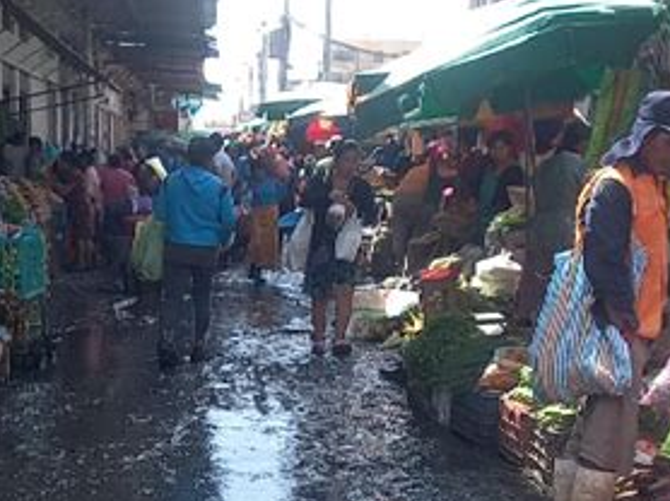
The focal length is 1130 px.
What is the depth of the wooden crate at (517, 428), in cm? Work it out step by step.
Edges: (517, 402), (517, 464)
True size ≈ 35.6 cm
Size in the image = 464 - 402 = 62 px
Distance from the camera = focal length · true size / size in the image = 1130 · 35.6 / 62 = 648.8 cm
